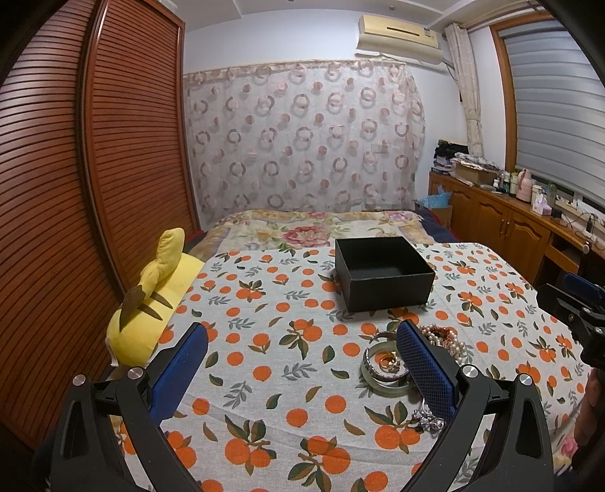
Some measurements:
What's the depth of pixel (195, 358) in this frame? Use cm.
About 9.2 cm
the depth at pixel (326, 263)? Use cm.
About 44.1 cm
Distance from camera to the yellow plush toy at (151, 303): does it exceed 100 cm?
No
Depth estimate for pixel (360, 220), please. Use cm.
About 143.5 cm
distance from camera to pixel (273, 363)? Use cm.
About 24.8 cm
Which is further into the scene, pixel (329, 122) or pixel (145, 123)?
Pixel (329, 122)
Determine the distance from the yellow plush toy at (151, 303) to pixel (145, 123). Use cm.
About 79.9 cm
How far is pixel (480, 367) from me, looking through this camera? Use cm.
About 19.9 cm
